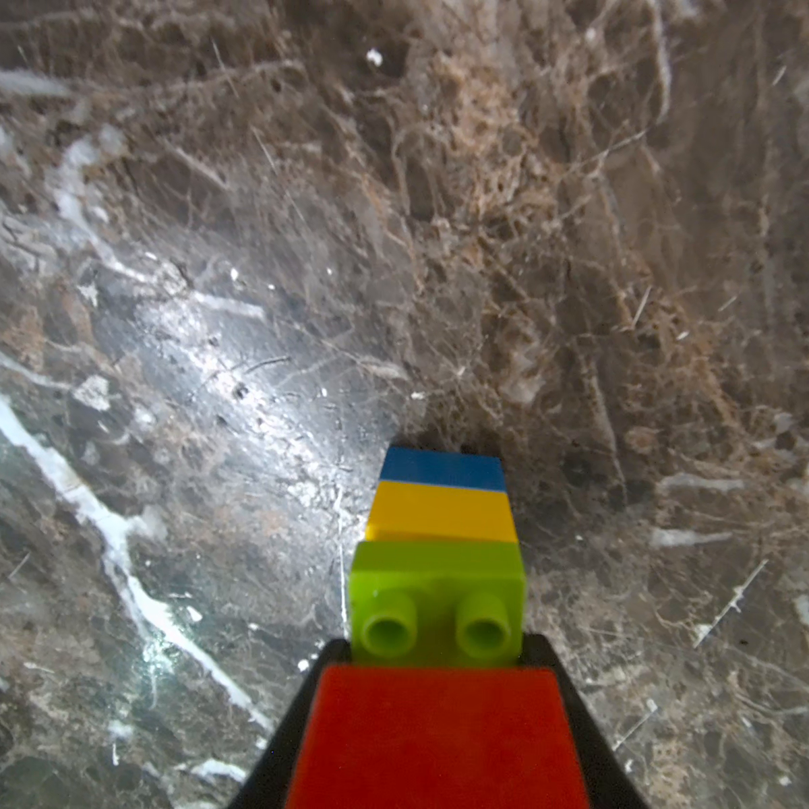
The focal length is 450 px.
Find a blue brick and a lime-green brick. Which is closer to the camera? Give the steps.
Blue brick: at (442, 467), depth: about 11.9 cm
Lime-green brick: at (435, 574), depth: about 8.2 cm
Compare the depths: 8.2 < 11.9
Closer: lime-green brick
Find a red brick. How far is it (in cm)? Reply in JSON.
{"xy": [435, 735], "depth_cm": 6.0}
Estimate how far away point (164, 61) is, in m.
0.103
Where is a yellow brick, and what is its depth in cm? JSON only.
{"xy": [440, 511], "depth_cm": 10.0}
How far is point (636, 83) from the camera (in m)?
0.102
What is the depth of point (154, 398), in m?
0.126
